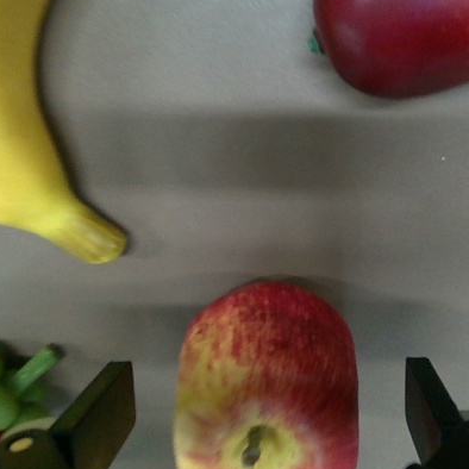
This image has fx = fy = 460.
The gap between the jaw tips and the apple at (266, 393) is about 23 millimeters.
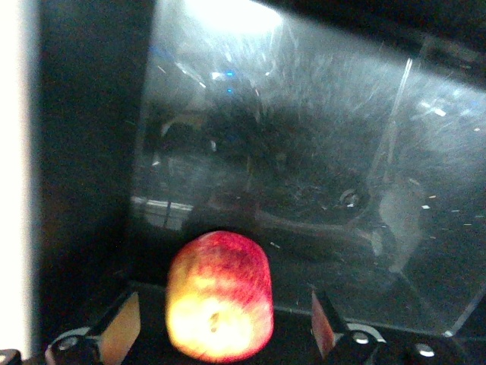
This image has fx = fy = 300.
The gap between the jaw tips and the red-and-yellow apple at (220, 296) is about 7 millimeters.
